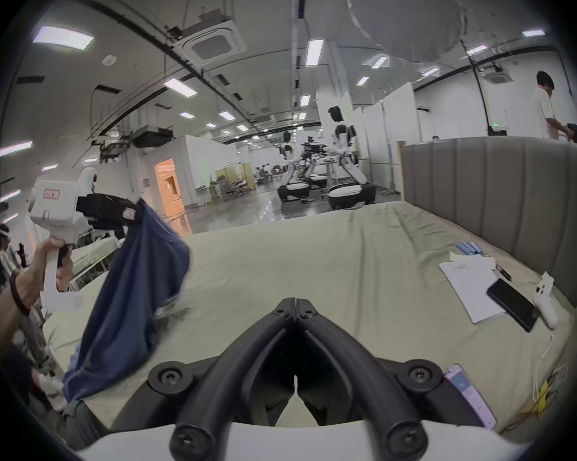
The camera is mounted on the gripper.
Question: Quick one: depth of the point at (340, 132)? (in inches)
Answer: 84.0

Question: Tell me the distance from the viewpoint to the point at (157, 136). (in inches)
Answer: 205.9

Question: Kindly provide the distance between the point at (340, 132) and the point at (416, 292). (in inches)
Answer: 92.6

Question: distance from camera to the point at (416, 292)? (in inches)
Answer: 12.9

Question: How far back from the lens is the point at (414, 149)? (in inches)
Answer: 29.1

